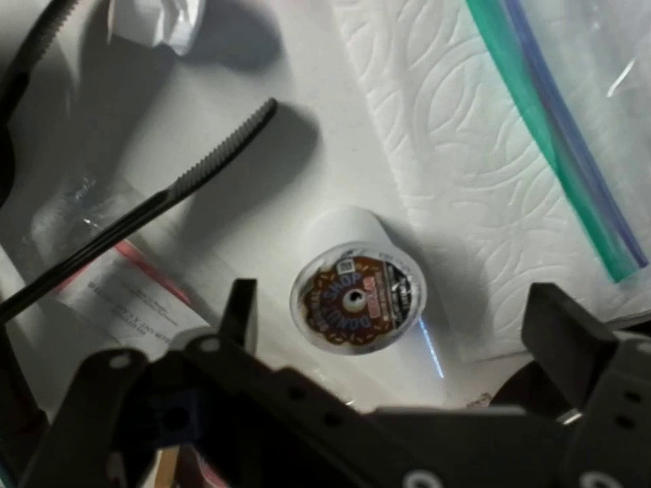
Operator: Can you estimate how wide the brown donut label actually is?
A: 8.0 centimeters
B: 4.1 centimeters
C: 2.2 centimeters
Robot: B
Operator: For this image, determine the depth of the brown donut label.
A: 36.5 centimeters
B: 18.5 centimeters
Robot: B
Operator: Range to the paper towel at (490, 212)?
A: 11.9 centimeters
B: 38.3 centimeters
C: 6.6 centimeters
D: 21.3 centimeters
Robot: D
